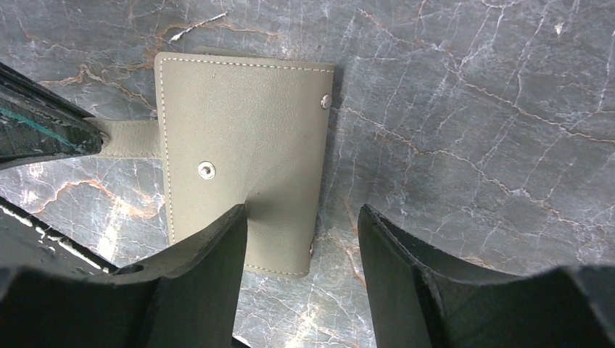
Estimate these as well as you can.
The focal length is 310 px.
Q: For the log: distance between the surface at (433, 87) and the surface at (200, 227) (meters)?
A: 0.132 m
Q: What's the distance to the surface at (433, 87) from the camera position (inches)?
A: 5.4 in
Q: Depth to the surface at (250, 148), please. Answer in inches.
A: 5.6 in
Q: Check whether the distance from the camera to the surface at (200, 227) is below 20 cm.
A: yep
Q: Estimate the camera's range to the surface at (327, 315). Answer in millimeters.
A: 179 mm
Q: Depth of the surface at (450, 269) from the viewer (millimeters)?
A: 74 mm
